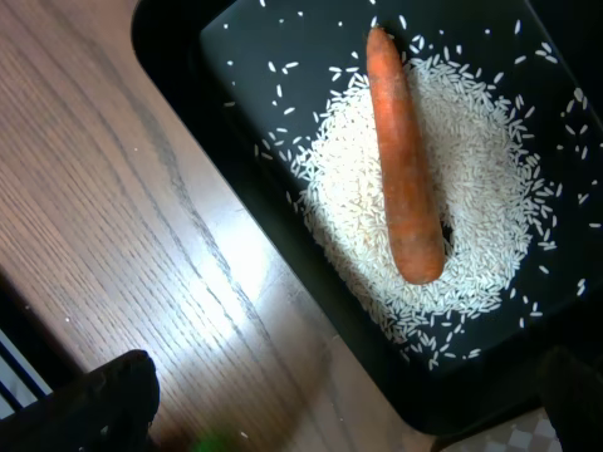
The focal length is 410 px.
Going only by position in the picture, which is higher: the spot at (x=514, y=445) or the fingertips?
The fingertips.
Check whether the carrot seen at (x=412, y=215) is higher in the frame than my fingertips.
Yes.
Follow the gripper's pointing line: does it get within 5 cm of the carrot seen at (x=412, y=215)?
Yes.
